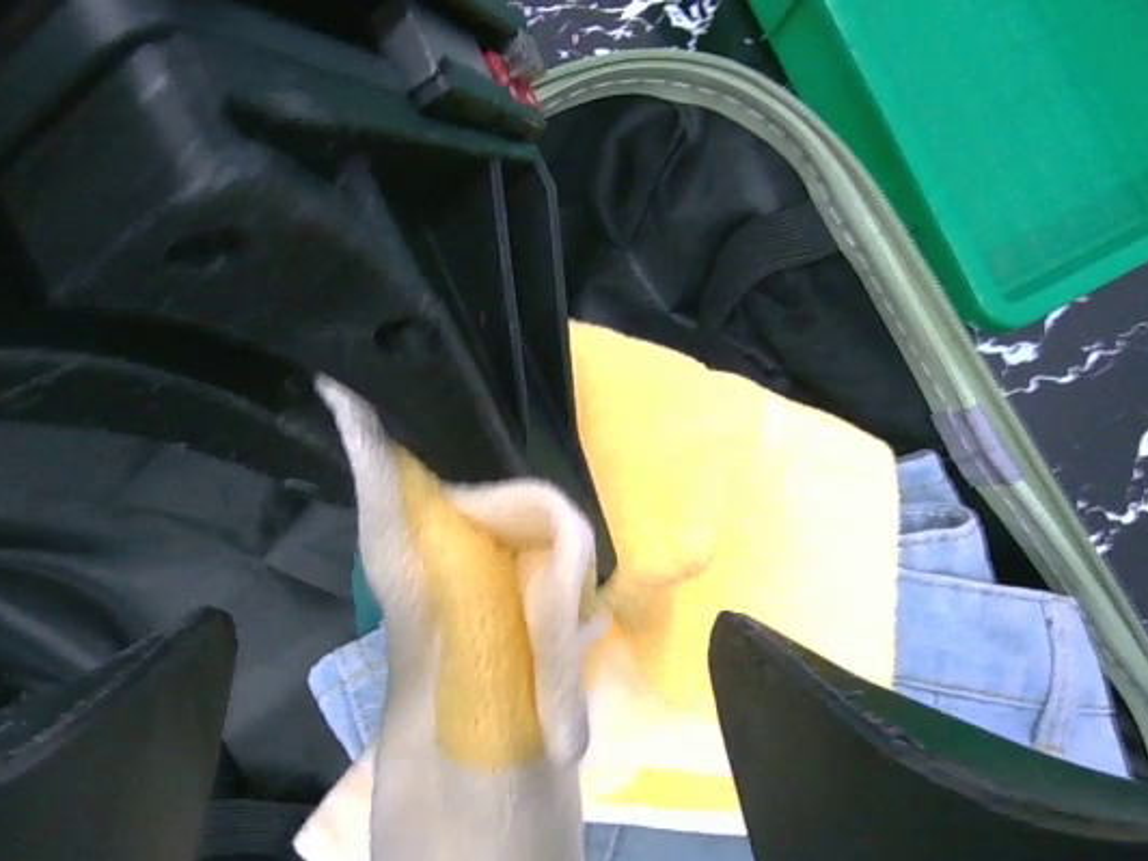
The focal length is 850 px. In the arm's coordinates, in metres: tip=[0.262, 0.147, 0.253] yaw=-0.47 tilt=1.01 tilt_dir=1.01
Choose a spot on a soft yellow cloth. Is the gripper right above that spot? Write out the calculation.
Soft yellow cloth: pixel (477, 559)
Where the gripper would land: (473, 637)
Offset right in the image ≈ -0.001 m
Offset up in the image ≈ 0.012 m
Image right, in the arm's axes = (cos(yaw), sin(yaw)) = (cos(-0.47), sin(-0.47)) = (0.892, -0.453)
Image up, in the arm's axes = (-sin(yaw), cos(yaw)) = (0.453, 0.892)
Move = offset right * image right + offset up * image up = -0.001 * (0.892, -0.453) + 0.012 * (0.453, 0.892) = (0.005, 0.011) m
Target = tip + move = (0.262, 0.147) + (0.005, 0.011) = (0.267, 0.158) m
Length of the move = sqrt(0.005^2 + 0.011^2) = 0.012 m
Lined up (within 0.02 m)? 0.012 < 0.02, so yes
